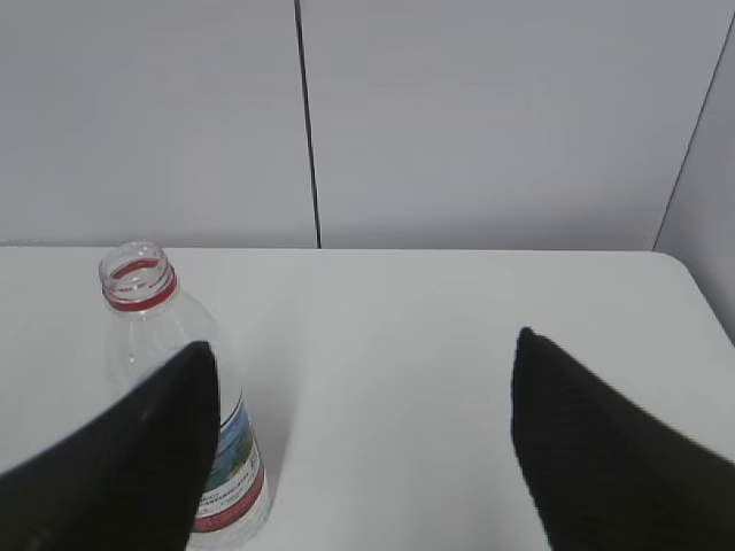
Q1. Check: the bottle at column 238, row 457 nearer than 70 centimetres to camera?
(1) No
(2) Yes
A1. (2) Yes

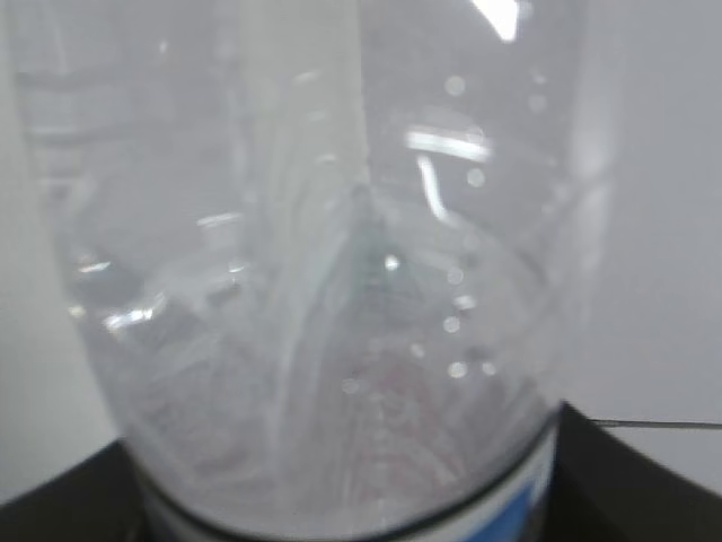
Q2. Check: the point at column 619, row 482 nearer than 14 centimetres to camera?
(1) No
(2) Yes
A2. (2) Yes

